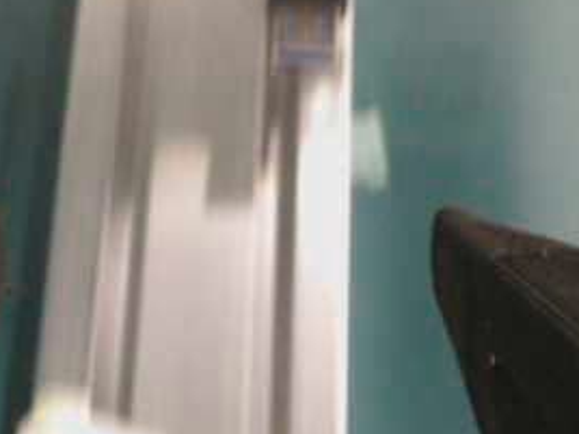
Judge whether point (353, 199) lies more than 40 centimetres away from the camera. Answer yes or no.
no
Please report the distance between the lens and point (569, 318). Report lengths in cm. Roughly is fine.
11 centimetres
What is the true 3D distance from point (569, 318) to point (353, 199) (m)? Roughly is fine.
0.19 metres
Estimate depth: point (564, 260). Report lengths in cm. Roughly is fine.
13 centimetres
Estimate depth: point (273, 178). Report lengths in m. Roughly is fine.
0.29 metres
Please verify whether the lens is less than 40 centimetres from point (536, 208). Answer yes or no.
yes
